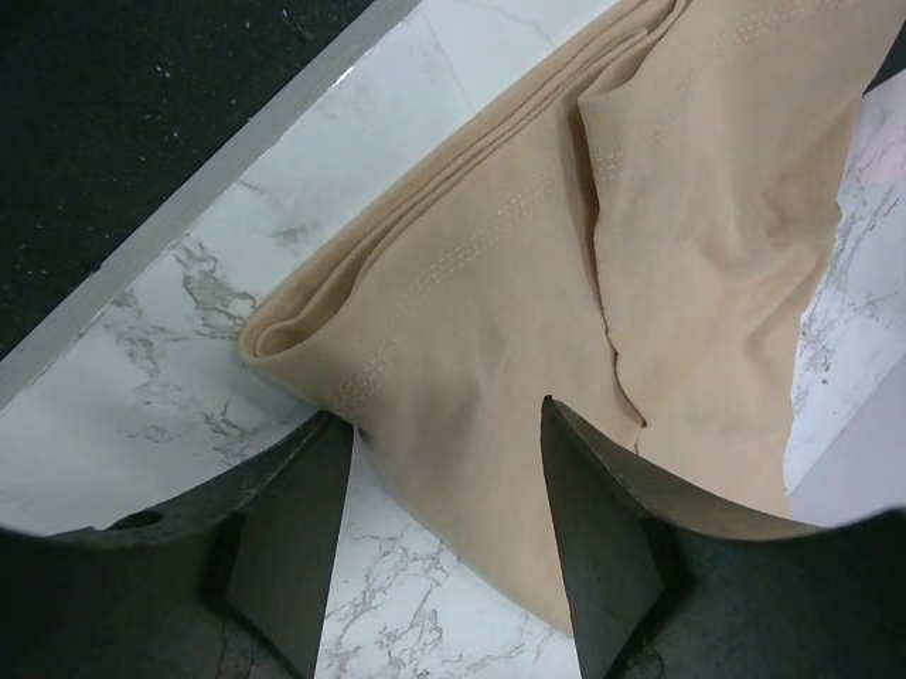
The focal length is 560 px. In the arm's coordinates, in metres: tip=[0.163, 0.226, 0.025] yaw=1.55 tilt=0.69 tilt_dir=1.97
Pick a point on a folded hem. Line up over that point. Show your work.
Folded hem: at (363, 343)
Where the gripper would land: (422, 399)
Gap right in the image ≈ -0.016 m
Gap up in the image ≈ 0.027 m
Image right, in the arm's axes = (cos(yaw), sin(yaw)) = (cos(1.55), sin(1.55)) = (0.021, 1.000)
Image up, in the arm's axes = (-sin(yaw), cos(yaw)) = (-1.000, 0.021)
Move = gap right × image right + gap up × image up = -0.016 × (0.021, 1.000) + 0.027 × (-1.000, 0.021) = (-0.027, -0.015) m
New position = tip + move = (0.163, 0.226) + (-0.027, -0.015) = (0.136, 0.211) m
Length of the move = √((-0.027)² + (-0.015)²) = 0.031 m
Lined up to begin with (within 0.02 m)? 0.031 ≥ 0.02, so no
